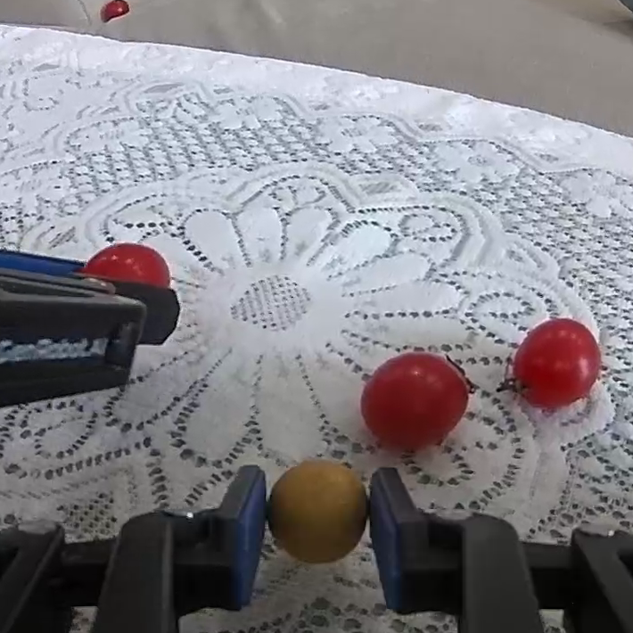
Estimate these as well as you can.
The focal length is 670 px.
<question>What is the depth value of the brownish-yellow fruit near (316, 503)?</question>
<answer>Estimated at 13.8 cm.</answer>
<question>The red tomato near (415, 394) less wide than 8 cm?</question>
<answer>Yes.</answer>
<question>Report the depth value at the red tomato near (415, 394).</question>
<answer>The red tomato near (415, 394) sits about 20.0 cm away.</answer>
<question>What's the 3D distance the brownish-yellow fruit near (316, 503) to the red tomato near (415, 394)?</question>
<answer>Around 7.0 cm.</answer>
